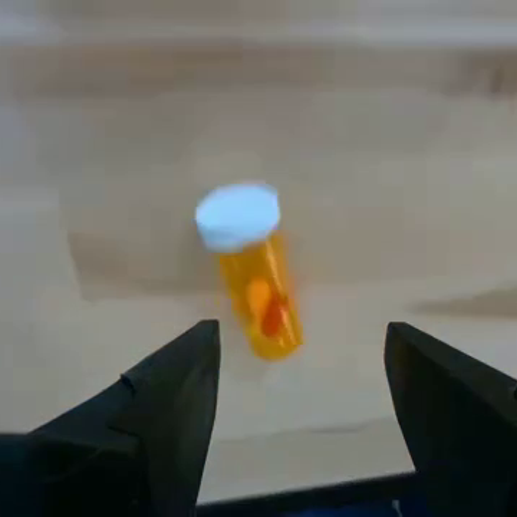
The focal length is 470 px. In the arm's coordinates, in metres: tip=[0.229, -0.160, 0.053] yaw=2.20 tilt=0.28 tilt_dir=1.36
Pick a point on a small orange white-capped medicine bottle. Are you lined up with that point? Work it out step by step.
Small orange white-capped medicine bottle: at (254, 282)
Spot straight below the gripper: (262, 220)
Offset right in the picture ~ -0.003 m
Offset up in the picture ~ -0.025 m
Picture right, in the arm's axes = (cos(yaw), sin(yaw)) = (cos(2.20), sin(2.20)) = (-0.589, 0.808)
Picture up, in the arm's axes = (-sin(yaw), cos(yaw)) = (-0.808, -0.589)
Move = offset right * picture right + offset up * picture up = -0.003 * (-0.589, 0.808) + (-0.025) * (-0.808, -0.589) = (0.022, 0.012) m
New position = tip + move = (0.229, -0.160) + (0.022, 0.012) = (0.251, -0.148) m
Distance to move = sqrt(0.022**2 + 0.012**2) = 0.025 m
Lined up (within 0.02 m)? 0.025 >= 0.02, so no
